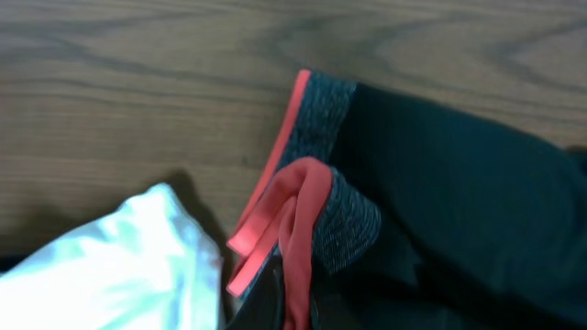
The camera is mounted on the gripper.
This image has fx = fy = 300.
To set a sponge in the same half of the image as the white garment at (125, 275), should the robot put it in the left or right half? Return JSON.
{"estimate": "left"}
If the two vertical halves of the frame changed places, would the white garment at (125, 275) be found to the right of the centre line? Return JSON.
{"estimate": "yes"}
